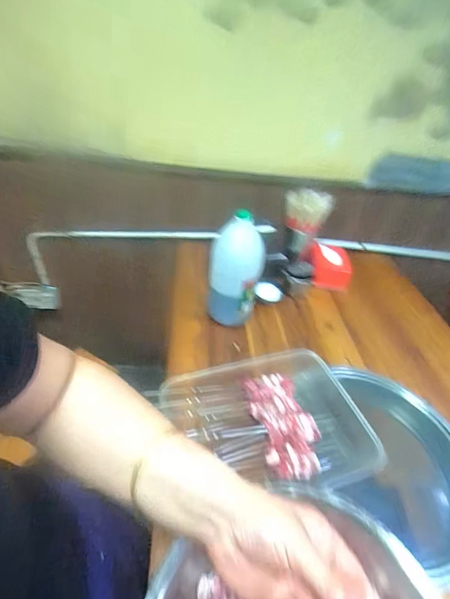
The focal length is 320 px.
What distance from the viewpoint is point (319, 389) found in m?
0.658

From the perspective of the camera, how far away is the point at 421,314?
0.817 m

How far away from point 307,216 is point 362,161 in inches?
11.86

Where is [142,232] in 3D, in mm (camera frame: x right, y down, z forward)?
(-266, -219, 1029)

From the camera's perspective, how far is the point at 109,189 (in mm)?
1027

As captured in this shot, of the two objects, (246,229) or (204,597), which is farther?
(246,229)

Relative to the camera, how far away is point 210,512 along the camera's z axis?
0.255 meters

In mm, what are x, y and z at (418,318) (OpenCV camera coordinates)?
(499, 50, 818)

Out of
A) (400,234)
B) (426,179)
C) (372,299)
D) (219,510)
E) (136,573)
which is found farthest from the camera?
(400,234)

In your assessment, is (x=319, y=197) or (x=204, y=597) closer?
(x=204, y=597)

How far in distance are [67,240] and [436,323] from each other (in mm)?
1137

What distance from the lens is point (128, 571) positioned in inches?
13.07

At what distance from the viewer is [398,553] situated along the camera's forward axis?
389 millimetres

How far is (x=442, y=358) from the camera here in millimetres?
779

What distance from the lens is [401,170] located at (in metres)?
0.939

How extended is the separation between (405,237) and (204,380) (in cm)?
92.4

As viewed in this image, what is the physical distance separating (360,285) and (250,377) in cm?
48.1

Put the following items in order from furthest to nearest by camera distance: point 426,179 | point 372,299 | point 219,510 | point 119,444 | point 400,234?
point 400,234
point 426,179
point 372,299
point 119,444
point 219,510

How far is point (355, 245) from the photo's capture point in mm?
1117

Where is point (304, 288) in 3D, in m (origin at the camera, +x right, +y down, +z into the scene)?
(0.237, -0.033, 0.948)

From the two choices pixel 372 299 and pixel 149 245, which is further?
pixel 149 245

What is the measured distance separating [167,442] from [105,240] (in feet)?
3.050

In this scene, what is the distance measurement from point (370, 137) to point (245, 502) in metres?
0.985
